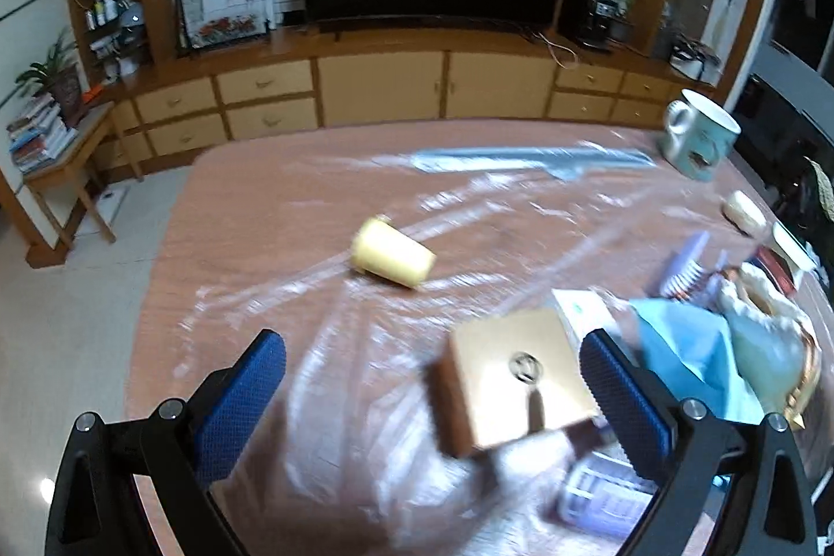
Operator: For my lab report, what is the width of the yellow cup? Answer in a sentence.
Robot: It's about 2.8 centimetres across.
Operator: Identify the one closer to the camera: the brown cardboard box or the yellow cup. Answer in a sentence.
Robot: I'd say the brown cardboard box.
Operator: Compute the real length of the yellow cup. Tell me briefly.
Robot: Probably 4.5 centimetres.
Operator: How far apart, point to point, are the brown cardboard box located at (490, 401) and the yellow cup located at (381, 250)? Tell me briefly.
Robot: About 10.2 centimetres, straight-line.
